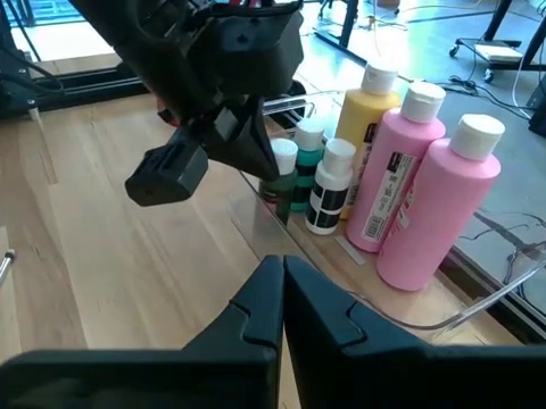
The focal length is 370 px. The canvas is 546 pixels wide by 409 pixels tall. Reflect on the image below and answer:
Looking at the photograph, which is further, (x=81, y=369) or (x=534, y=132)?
(x=534, y=132)

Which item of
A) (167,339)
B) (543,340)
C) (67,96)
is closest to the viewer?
(167,339)

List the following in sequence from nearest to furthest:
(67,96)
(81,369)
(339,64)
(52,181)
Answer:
(81,369)
(52,181)
(67,96)
(339,64)

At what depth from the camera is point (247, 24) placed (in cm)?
21.7

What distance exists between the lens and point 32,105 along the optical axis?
0.472 m

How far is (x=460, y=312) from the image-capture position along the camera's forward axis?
33.1 centimetres

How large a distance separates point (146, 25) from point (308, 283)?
19.4 centimetres

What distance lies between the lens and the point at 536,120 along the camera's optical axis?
2609mm

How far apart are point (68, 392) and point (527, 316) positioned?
38.7 centimetres

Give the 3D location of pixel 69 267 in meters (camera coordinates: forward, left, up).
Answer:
(0.321, 0.186, -0.058)

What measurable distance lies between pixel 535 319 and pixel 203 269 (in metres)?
0.293

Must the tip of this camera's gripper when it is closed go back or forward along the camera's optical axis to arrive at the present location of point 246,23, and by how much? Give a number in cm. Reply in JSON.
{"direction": "forward", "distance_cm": 10.7}

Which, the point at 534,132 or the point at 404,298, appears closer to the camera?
the point at 404,298

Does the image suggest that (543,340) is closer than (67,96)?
Yes

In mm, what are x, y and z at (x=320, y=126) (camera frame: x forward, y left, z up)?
(352, -44, 74)

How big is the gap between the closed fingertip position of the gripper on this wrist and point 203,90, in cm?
16.6

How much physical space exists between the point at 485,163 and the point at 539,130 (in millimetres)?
2906

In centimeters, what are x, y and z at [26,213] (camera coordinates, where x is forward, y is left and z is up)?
(36.3, 25.7, -0.9)

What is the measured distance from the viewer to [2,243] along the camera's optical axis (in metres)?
0.331

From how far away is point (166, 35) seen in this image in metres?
0.213

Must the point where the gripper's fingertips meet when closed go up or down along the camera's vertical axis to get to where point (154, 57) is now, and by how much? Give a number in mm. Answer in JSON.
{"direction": "up", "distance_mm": 109}

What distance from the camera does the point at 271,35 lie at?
20.7 cm

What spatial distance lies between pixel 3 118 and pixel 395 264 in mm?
528

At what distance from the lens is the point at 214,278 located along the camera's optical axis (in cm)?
33.2

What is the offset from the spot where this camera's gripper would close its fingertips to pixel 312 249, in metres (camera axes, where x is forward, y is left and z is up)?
(0.264, -0.036, -0.026)

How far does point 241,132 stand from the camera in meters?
0.263

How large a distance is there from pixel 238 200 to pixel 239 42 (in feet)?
0.728
